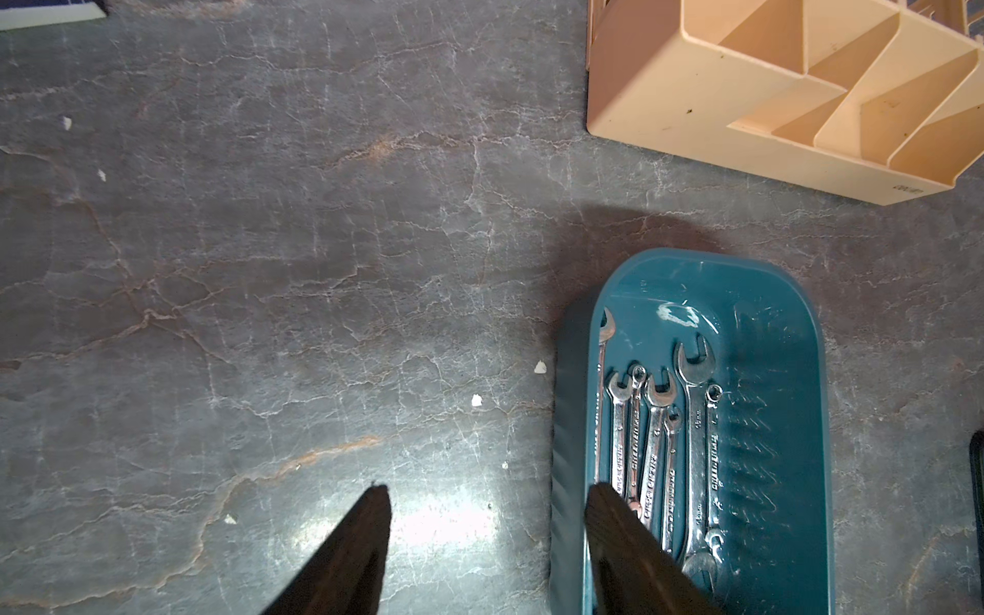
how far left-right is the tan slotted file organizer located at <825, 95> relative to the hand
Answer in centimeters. 23.6 cm right
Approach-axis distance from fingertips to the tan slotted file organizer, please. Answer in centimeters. 21.5 cm
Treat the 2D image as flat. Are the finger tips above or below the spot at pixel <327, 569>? above
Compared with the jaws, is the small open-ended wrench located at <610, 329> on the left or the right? right
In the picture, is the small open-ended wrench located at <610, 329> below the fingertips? no
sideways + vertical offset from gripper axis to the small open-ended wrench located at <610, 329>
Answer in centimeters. 8.6 cm right and 3.8 cm down
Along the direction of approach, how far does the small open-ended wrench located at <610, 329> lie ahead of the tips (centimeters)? 15.0 cm
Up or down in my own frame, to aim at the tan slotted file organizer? up
